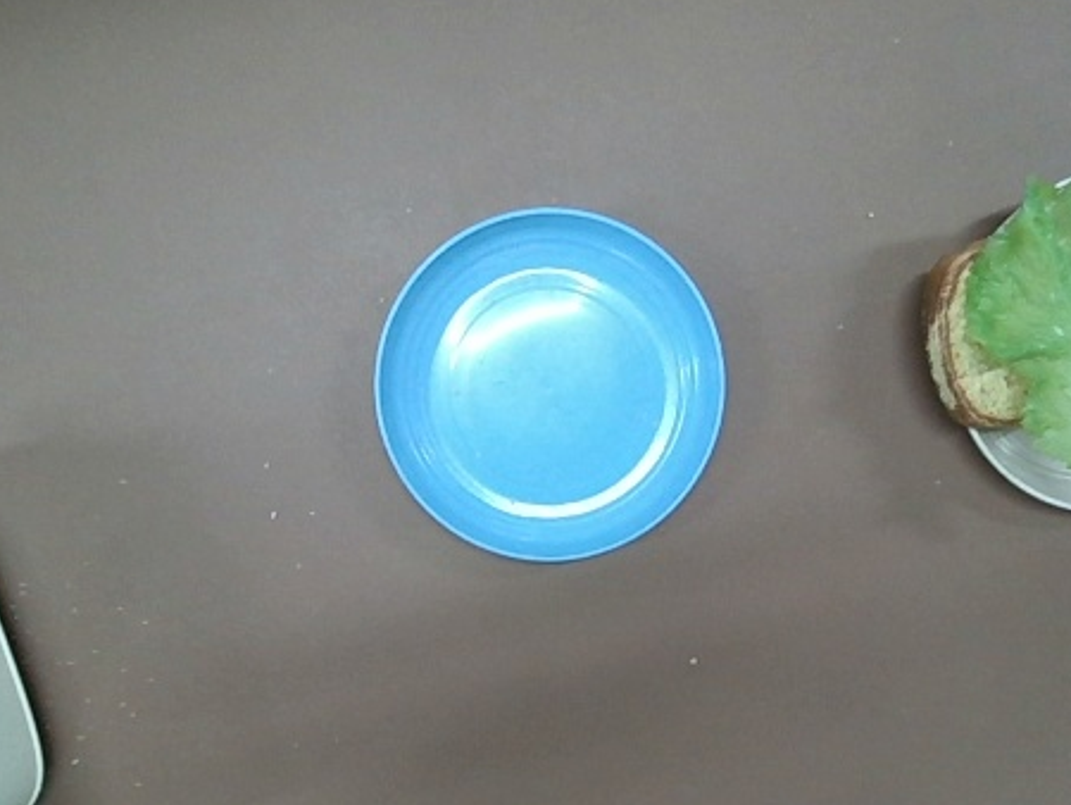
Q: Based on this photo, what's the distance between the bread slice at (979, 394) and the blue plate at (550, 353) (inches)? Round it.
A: 9
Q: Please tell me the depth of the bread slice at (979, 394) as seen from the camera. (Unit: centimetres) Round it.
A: 50
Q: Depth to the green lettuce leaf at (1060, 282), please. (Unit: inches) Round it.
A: 19
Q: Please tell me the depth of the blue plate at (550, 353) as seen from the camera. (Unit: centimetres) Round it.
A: 53
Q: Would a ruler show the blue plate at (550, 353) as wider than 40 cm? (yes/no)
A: No
